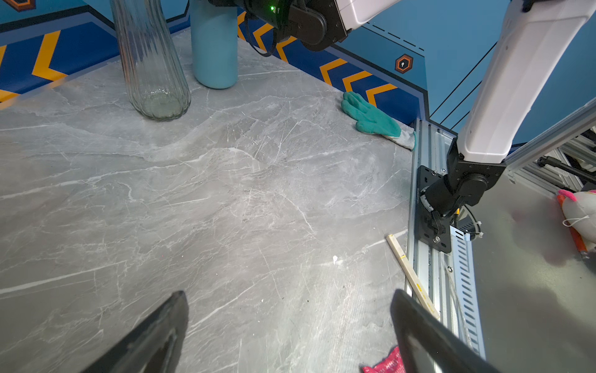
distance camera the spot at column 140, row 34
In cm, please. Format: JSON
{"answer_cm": 30.1}
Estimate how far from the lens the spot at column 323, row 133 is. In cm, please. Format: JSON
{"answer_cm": 50.0}
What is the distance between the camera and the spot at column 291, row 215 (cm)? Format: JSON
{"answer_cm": 36.1}
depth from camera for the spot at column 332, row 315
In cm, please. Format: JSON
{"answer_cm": 29.3}
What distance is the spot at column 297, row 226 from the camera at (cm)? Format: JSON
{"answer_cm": 35.3}
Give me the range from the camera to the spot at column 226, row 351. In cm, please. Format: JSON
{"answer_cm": 24.4}
